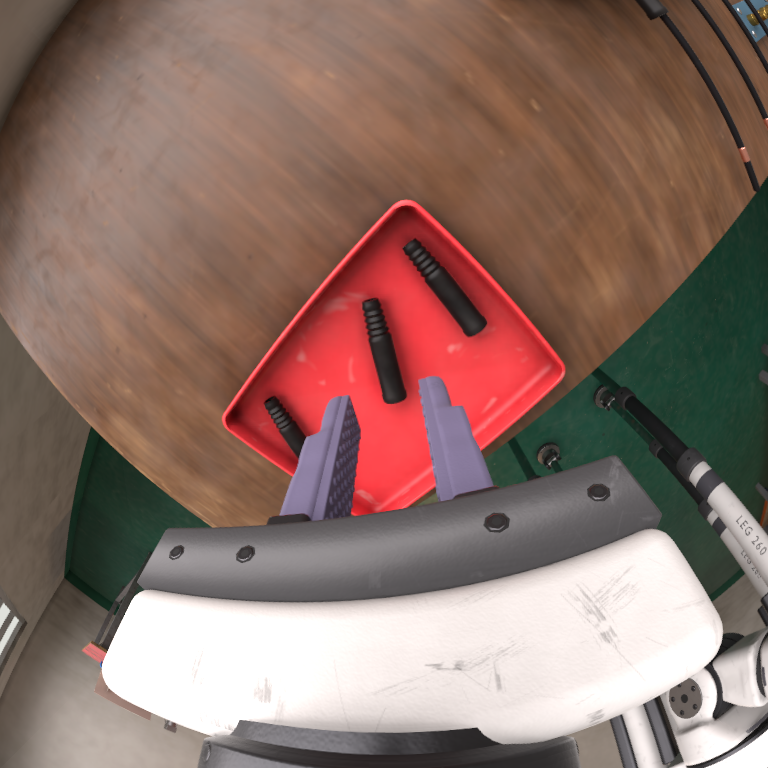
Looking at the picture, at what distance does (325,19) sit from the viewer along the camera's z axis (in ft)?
0.39

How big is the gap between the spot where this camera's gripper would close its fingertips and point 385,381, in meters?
0.05

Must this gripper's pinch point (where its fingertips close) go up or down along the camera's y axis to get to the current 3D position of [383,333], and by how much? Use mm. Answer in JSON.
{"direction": "up", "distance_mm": 39}

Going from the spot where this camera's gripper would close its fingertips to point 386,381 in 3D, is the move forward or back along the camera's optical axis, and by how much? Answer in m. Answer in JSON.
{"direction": "forward", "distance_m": 0.053}

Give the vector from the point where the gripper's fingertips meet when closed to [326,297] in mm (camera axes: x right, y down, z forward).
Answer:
(-37, -62, 44)

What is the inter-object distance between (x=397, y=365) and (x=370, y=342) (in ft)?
0.07

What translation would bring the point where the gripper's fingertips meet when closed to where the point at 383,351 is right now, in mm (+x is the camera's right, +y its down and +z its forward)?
(-2, -29, 45)

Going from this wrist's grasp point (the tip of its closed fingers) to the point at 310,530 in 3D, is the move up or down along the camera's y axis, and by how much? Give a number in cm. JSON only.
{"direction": "down", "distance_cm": 2.0}

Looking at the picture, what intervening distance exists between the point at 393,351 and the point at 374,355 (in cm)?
1.2

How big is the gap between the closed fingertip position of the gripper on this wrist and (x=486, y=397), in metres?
0.10

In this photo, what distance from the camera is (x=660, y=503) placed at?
138.2 centimetres

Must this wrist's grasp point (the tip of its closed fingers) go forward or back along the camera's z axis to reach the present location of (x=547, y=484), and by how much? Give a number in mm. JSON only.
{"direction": "back", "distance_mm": 94}

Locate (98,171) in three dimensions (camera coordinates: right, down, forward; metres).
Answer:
(-0.214, -0.159, 0.152)

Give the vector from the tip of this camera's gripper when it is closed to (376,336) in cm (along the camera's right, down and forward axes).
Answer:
(-0.6, -3.7, 4.2)

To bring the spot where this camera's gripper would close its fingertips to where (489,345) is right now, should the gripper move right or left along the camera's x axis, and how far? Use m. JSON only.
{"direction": "right", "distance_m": 0.066}

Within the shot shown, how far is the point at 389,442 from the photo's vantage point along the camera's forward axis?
24.2cm

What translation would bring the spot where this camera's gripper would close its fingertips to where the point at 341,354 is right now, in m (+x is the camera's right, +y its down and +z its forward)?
(-0.029, -0.029, 0.061)

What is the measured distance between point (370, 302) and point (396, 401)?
2.48 inches

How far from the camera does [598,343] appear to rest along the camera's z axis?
0.692 ft

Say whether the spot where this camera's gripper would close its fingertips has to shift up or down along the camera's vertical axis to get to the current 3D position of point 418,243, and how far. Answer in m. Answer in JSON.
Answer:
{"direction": "up", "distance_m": 0.087}
